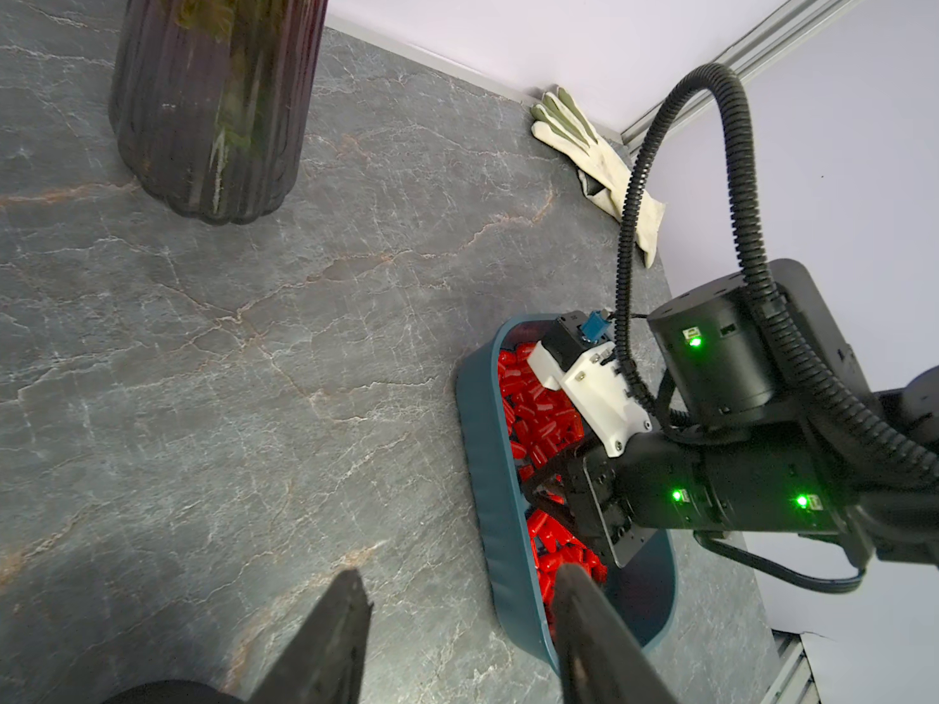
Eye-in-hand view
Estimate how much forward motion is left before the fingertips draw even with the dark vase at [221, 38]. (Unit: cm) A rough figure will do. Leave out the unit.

16

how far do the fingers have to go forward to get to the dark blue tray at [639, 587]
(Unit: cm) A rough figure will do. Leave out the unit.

18

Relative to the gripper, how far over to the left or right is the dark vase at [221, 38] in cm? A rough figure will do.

left 10

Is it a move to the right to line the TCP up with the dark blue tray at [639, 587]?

yes

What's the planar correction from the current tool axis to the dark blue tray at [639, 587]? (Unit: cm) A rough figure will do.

right 16, down 25

